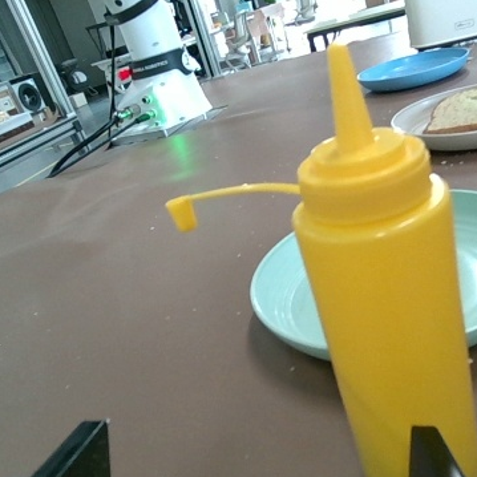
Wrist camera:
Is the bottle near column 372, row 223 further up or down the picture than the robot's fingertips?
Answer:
up
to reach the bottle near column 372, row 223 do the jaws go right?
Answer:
yes
